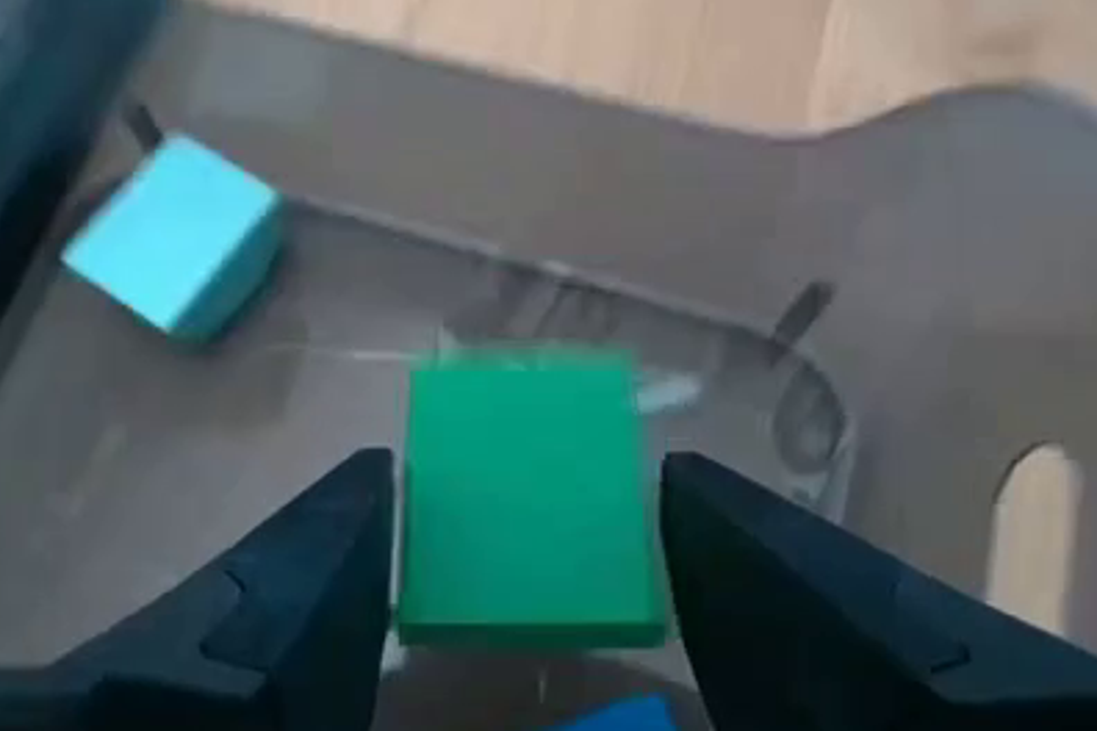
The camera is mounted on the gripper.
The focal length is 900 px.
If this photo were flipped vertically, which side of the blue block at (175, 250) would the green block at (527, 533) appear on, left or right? right
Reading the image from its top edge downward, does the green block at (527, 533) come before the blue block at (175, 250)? no
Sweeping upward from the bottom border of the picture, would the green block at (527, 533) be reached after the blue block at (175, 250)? no
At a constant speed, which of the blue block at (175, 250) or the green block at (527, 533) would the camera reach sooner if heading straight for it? the green block
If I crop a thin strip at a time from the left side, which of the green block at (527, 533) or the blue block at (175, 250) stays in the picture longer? the green block
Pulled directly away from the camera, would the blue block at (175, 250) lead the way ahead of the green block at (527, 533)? yes
